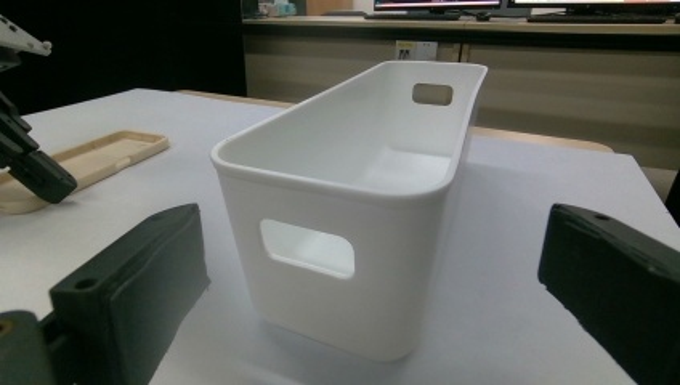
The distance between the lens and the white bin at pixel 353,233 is 12.4cm.
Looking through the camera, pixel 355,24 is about 118.0cm away.
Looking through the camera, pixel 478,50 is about 136.0cm away.
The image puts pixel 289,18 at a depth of 168.0cm.
